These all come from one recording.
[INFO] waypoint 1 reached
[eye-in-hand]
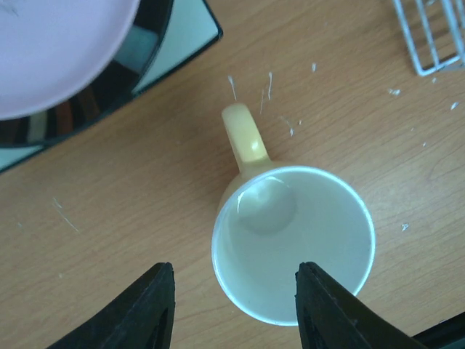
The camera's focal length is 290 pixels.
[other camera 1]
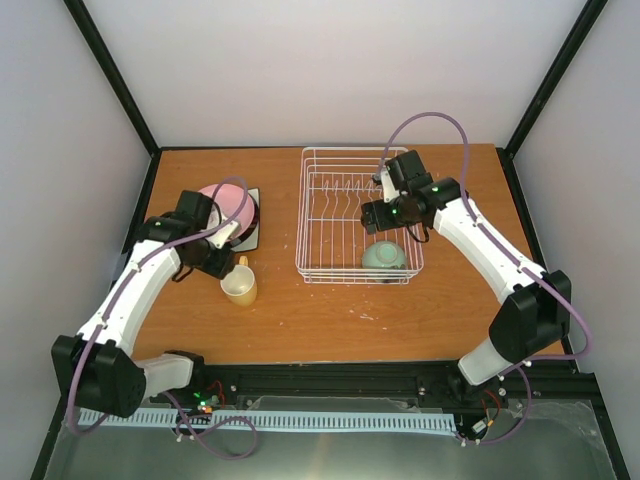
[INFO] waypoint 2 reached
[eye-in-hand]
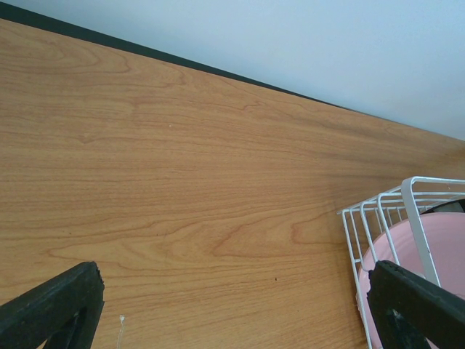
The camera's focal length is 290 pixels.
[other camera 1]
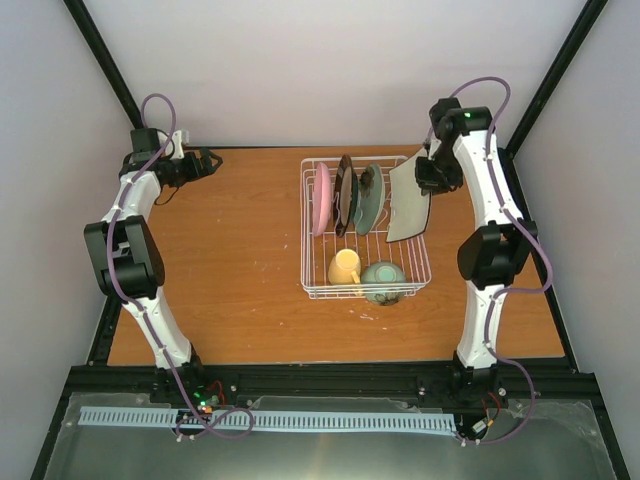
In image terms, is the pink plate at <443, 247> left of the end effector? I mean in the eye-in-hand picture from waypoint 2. No.
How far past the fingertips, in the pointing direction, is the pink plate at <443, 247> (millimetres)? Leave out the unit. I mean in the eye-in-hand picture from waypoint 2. 167
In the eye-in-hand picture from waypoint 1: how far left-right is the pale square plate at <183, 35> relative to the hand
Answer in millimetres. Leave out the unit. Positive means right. -36
